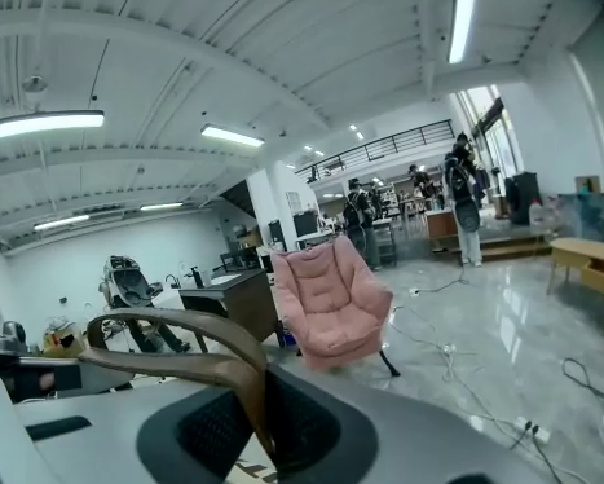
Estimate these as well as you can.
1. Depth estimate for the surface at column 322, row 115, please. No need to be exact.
The camera is 11ft from the surface at column 322, row 115.
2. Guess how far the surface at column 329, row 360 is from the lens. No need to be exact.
About 3ft.
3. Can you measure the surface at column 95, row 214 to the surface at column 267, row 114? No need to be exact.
14ft or so.
